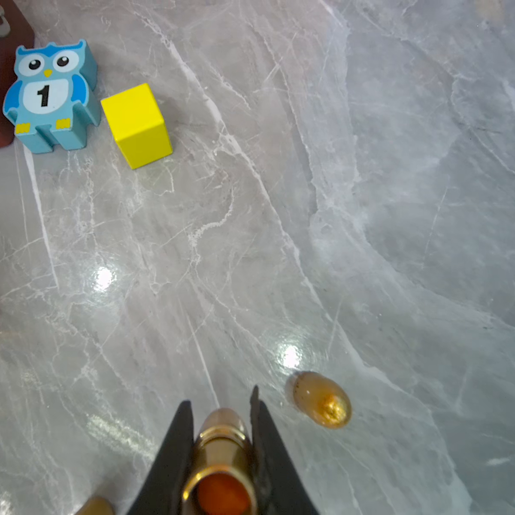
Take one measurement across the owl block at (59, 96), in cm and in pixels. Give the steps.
Real size ≈ 5.7 cm
Opposite edges: (4, 102), (92, 93)
Size in pixels = √((92 - 4)² + (102 - 93)²) = 88 px
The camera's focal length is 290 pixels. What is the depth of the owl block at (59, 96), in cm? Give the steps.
Depth = focal length × real size / size in pixels = 290 × 5.7 / 88 = 18.8 cm
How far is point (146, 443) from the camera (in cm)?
14.7
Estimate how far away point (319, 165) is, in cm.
18.7
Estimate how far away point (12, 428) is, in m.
0.15
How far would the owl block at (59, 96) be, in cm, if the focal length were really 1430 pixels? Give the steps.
Depth = focal length × real size / size in pixels = 1430 × 5.7 / 88 = 92.6 cm
